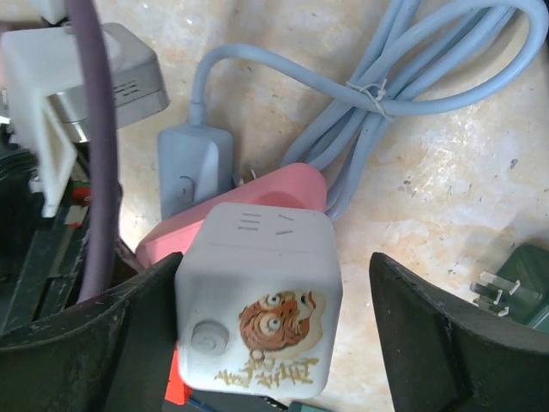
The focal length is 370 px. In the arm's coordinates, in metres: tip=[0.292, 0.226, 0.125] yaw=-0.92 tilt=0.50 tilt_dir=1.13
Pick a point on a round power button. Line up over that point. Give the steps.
Round power button: at (209, 339)
Going straight down, the gripper lands at: (279, 259)
Error right in the image ≈ -0.011 m
Error up in the image ≈ -0.006 m
Image right, in the arm's axes = (cos(yaw), sin(yaw)) = (cos(-0.92), sin(-0.92)) = (0.606, -0.796)
Image up, in the arm's axes = (-sin(yaw), cos(yaw)) = (0.796, 0.606)
Move = error right * image right + error up * image up = -0.011 * (0.606, -0.796) + (-0.006) * (0.796, 0.606) = (-0.011, 0.005) m
New position = tip + move = (0.292, 0.226) + (-0.011, 0.005) = (0.281, 0.231) m
Length of the move = sqrt((-0.011)^2 + 0.005^2) = 0.012 m
Lined up already (within 0.02 m)? 0.012 < 0.02, so yes
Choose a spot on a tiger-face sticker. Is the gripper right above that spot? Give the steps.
Tiger-face sticker: at (280, 325)
Going straight down, the gripper lands at: (279, 259)
Error right in the image ≈ 0.010 m
Error up in the image ≈ 0.000 m
Image right, in the arm's axes = (cos(yaw), sin(yaw)) = (cos(-0.92), sin(-0.92)) = (0.606, -0.796)
Image up, in the arm's axes = (-sin(yaw), cos(yaw)) = (0.796, 0.606)
Move = error right * image right + error up * image up = 0.010 * (0.606, -0.796) + 0.000 * (0.796, 0.606) = (0.006, -0.008) m
New position = tip + move = (0.292, 0.226) + (0.006, -0.008) = (0.298, 0.218) m
Length of the move = sqrt(0.006^2 + (-0.008)^2) = 0.010 m
Lined up (within 0.02 m)? 0.010 < 0.02, so yes
